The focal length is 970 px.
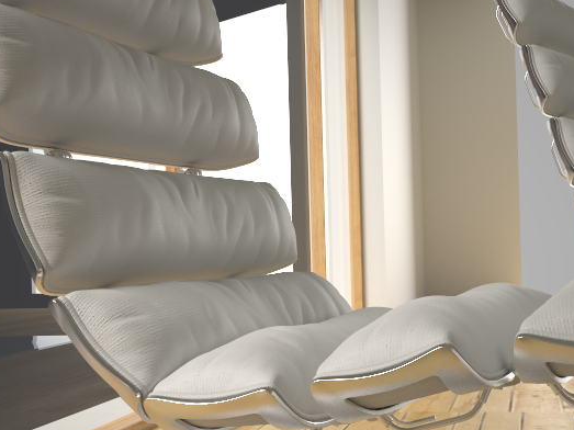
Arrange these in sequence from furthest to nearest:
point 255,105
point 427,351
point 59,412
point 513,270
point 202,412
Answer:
point 513,270, point 255,105, point 59,412, point 202,412, point 427,351

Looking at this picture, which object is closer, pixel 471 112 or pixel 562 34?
pixel 562 34

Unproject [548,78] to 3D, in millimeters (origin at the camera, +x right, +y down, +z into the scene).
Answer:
(514, -270, 1886)

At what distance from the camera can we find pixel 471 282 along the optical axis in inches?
289

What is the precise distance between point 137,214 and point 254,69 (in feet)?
8.32

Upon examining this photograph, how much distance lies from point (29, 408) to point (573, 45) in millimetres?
1369

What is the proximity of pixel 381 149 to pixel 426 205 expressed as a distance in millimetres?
2115

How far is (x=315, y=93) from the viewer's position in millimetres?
4456

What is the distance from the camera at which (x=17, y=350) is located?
183cm

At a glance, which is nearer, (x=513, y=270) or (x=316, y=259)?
(x=316, y=259)

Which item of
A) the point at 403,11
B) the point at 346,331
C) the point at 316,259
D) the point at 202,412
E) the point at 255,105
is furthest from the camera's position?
the point at 403,11

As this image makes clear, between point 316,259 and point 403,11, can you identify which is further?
point 403,11

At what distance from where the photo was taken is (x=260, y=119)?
3.53 metres

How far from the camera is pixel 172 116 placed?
3.82ft

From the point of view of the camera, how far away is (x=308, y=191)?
4.26 m

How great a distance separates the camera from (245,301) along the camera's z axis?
1.05 metres

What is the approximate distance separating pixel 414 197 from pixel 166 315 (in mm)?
6095

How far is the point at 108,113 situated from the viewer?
41.3 inches

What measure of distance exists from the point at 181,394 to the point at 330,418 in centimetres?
14

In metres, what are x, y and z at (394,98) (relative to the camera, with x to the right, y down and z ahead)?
(0.67, -0.72, 6.01)

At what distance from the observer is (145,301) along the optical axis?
0.90 m

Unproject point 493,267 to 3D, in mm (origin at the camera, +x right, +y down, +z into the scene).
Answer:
(1574, 397, 7314)

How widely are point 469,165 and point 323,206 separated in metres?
3.18
